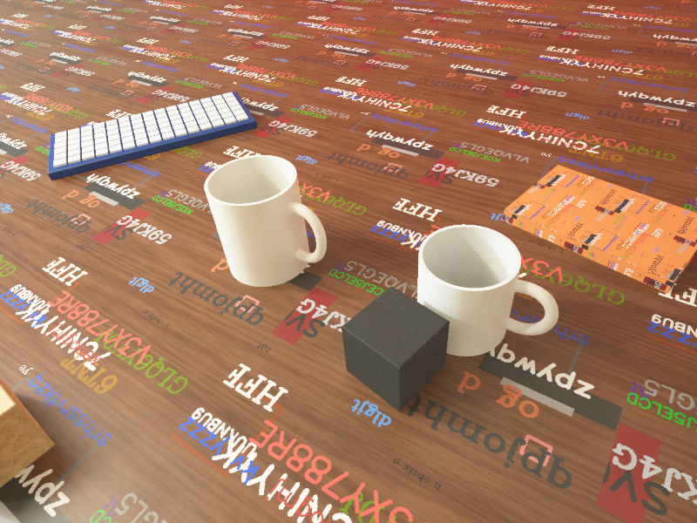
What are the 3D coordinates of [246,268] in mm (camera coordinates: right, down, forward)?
(-102, 7, 485)

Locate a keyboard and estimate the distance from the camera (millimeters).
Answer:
(146, 134), 743 millimeters

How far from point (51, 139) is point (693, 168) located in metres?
0.90

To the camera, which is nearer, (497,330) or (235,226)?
(497,330)

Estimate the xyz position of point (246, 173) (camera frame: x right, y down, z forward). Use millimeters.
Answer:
(-105, -91, 503)

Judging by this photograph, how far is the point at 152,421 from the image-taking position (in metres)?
0.39

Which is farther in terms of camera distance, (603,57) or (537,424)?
(603,57)

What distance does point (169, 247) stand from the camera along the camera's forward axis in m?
0.56

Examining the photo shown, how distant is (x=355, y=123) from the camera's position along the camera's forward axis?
0.75 metres

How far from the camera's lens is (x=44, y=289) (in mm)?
519

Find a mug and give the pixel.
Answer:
[476,268]

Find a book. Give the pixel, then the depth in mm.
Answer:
[609, 225], 508 mm

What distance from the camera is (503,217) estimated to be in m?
0.55

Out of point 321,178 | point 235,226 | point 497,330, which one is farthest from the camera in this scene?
point 321,178

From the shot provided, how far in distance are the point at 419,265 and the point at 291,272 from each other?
0.15 meters

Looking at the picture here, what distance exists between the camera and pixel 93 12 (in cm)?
136.0

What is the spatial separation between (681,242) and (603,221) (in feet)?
0.24

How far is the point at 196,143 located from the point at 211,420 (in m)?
0.48

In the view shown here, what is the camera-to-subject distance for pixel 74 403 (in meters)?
0.41

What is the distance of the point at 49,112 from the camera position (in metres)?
0.87
